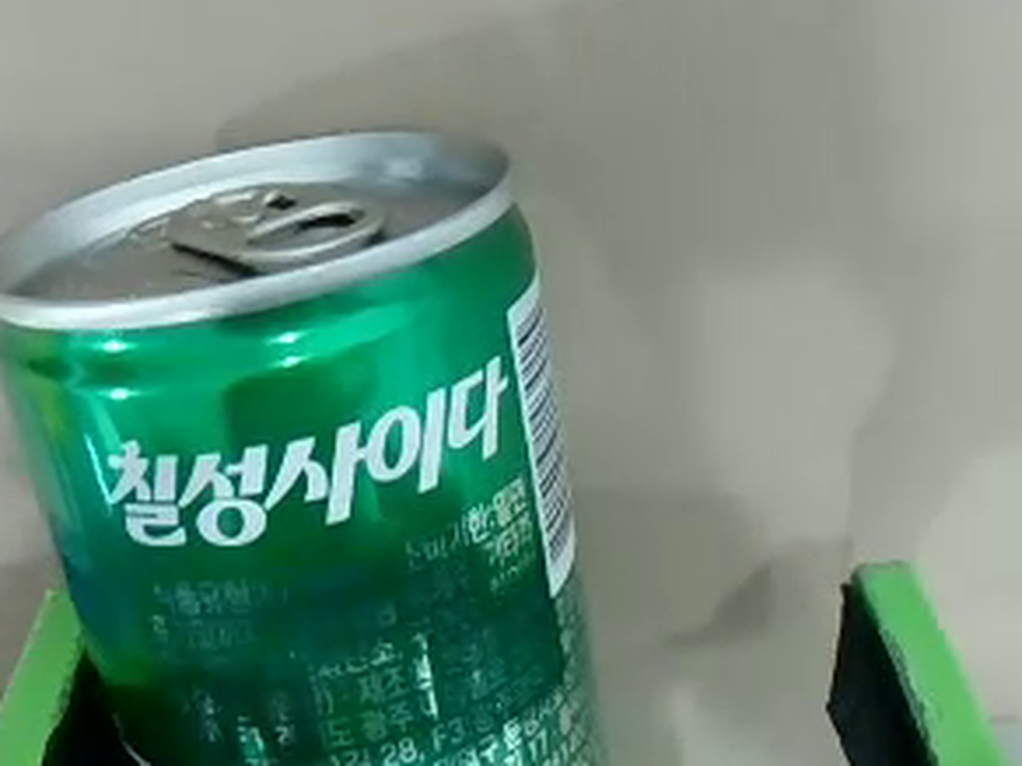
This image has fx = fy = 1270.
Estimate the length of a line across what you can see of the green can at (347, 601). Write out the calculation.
True size ≈ 4.6 cm
Opposite edges: (87, 642), (574, 567)
Apparent size = √((574 - 87)² + (642 - 567)²) = 493 px
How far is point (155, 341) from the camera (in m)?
0.096
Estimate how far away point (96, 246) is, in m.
0.112
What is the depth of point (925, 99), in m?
0.131
